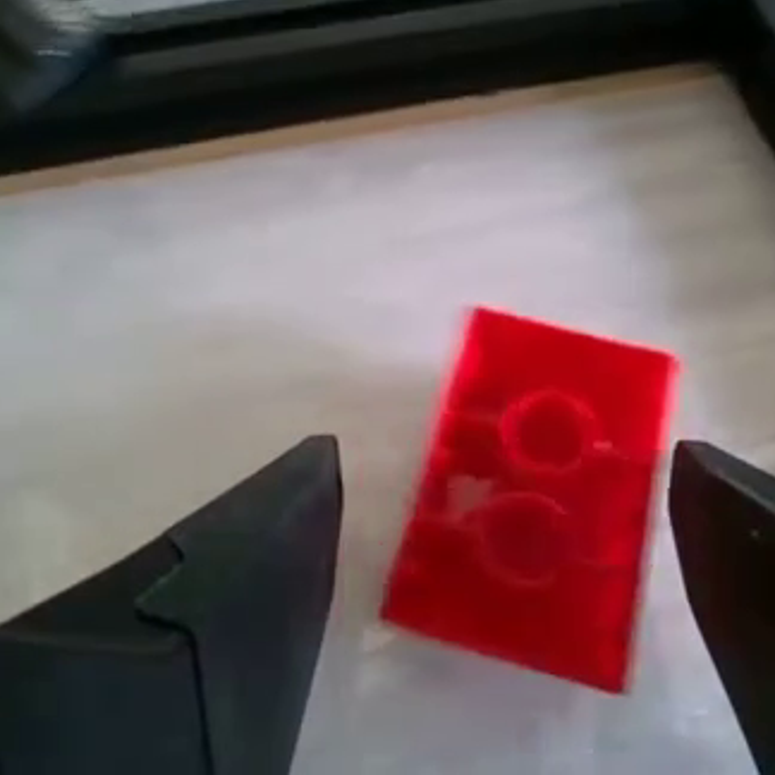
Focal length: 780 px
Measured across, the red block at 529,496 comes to 3.4 cm.
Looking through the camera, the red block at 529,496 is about 11.5 cm away.
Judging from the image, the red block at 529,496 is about 5.2 cm long.
